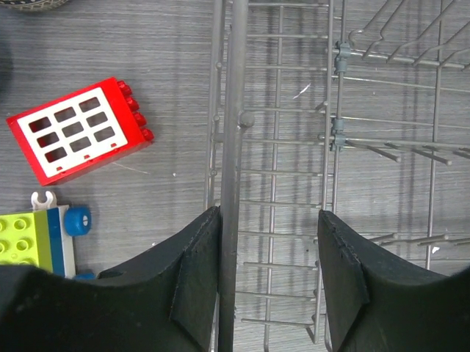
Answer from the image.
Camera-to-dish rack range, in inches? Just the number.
14.2

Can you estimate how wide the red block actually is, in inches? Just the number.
2.6

